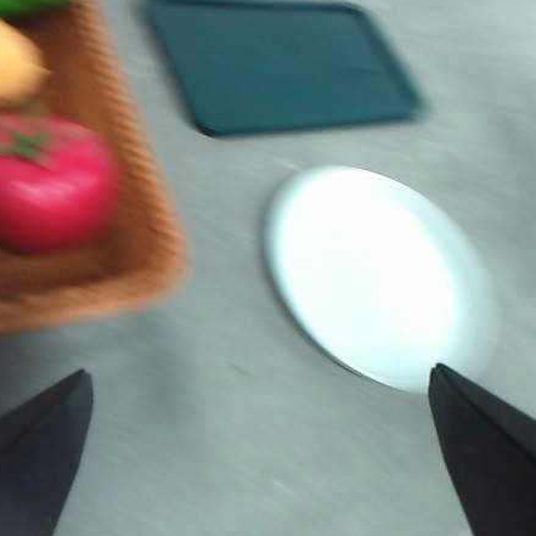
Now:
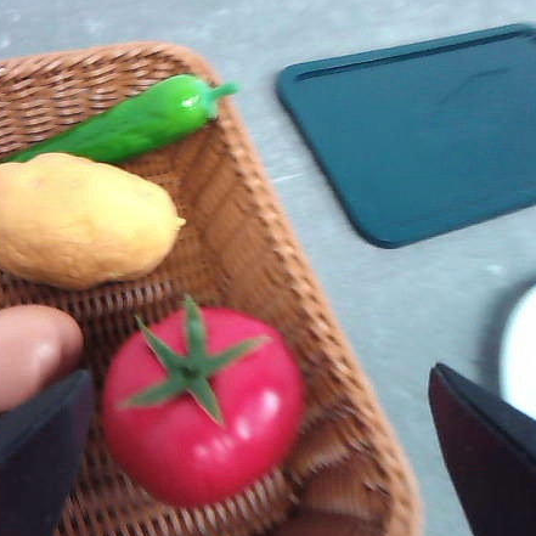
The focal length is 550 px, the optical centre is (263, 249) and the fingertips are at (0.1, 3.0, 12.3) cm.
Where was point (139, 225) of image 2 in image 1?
[4, 60]
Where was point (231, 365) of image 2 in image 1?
[63, 146]
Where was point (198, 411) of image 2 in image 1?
[34, 166]
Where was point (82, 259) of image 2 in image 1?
out of view
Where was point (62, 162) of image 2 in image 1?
out of view
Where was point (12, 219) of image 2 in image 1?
out of view
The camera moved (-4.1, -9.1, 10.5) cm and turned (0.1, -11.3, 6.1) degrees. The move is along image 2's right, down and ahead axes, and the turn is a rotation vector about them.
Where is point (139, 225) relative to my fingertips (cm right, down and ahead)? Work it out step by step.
In image 1: (4, 60)
Lens distortion: small
Corrected for the turn = (4, 60) rotated by (-0.1, 11.3, -6.1) degrees = (110, 95)
Shift in y = 95 − 225 = -130 px
Pixels from centre = 95 − 249 = -154 px
Depth = (focal length × move down − pixels from centre × move ahead) ÷ shift = (550 × (-9.1) − (-154) × 10.5) ÷ (-130) = (-5005 − (-1617)) ÷ (-130) = -3388 ÷ (-130) = 26.1 cm
Right of the camera = (x − centre x) × depth ÷ focal length = (139 − 263) × 26.1 ÷ 550 = -5.9 cm
Down from the camera = (y − centre y) × depth ÷ focal length = (225 − 249) × 26.1 ÷ 550 = -1.1 cm
From the fingertips = (right, down, depth) − fingertips = (-5.9, -1.1, 26.1) − (0.1, 3.0, 12.3) = (-6.0, -4.1, 13.8) cm
If I closed now, would that point be between the fingertips? no
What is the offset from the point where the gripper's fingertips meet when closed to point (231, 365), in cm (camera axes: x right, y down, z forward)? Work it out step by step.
In image 1: (63, 146)
Lens distortion: small
Corrected for the turn = (63, 146) rotated by (-0.1, 11.3, -6.1) degrees = (170, 167)
Shift in y = 167 − 365 = -198 px
Pixels from centre = 167 − 249 = -82 px
Depth = (focal length × move down − pixels from centre × move ahead) ÷ shift = (550 × (-9.1) − (-82) × 10.5) ÷ (-198) = (-5005 − (-861)) ÷ (-198) = -4144 ÷ (-198) = 20.9 cm
Right of the camera = (x − centre x) × depth ÷ focal length = (231 − 263) × 20.9 ÷ 550 = -1.2 cm
Down from the camera = (y − centre y) × depth ÷ focal length = (365 − 249) × 20.9 ÷ 550 = 4.4 cm
From the fingertips = (right, down, depth) − fingertips = (-1.2, 4.4, 20.9) − (0.1, 3.0, 12.3) = (-1.3, 1.4, 8.6) cm
If I closed now, would that point be between the fingertips? no
